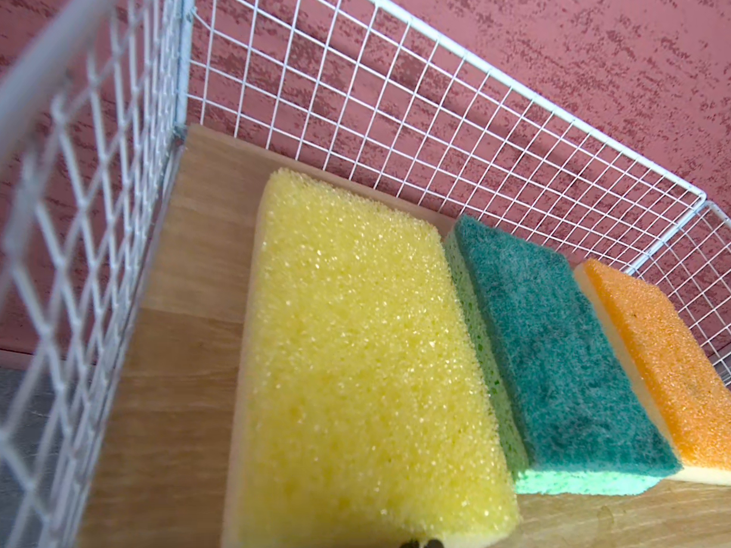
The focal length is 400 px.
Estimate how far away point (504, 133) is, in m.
0.334
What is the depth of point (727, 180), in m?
0.400
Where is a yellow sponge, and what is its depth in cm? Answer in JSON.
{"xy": [368, 460], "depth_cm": 9.6}
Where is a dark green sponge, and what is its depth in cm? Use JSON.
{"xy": [594, 445], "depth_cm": 13.2}
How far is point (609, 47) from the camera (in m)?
0.295
